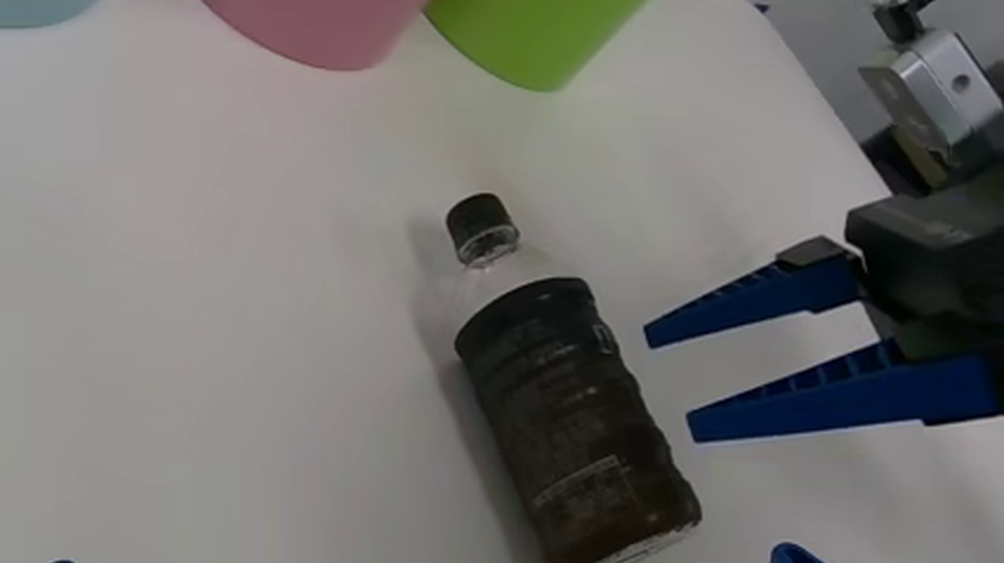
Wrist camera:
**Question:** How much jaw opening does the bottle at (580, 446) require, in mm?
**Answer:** I'd say 66 mm.

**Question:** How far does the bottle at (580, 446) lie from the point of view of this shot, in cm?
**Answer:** Depth: 38 cm.

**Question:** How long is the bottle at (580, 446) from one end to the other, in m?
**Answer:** Maybe 0.18 m.

